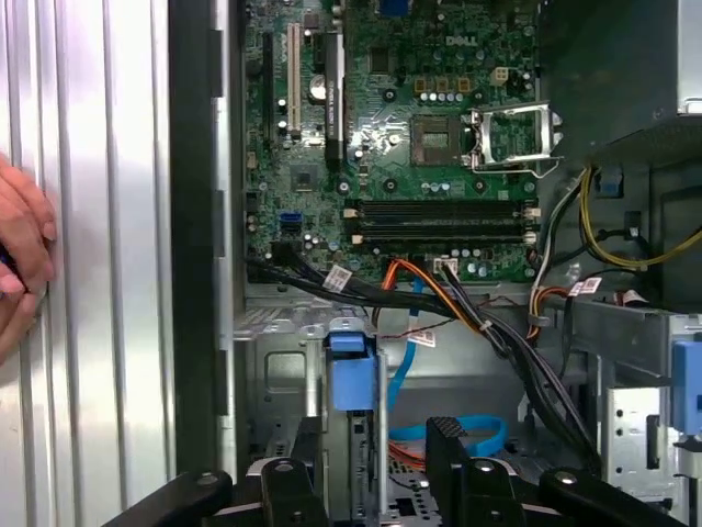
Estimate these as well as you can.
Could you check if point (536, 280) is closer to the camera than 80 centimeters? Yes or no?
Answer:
yes
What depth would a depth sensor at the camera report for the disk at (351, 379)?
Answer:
22.2 centimeters
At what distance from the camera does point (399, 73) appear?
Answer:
35.7 centimeters
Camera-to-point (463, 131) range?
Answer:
36.4 centimeters
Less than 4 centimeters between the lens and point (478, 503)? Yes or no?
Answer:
no
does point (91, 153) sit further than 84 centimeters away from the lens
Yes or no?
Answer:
no
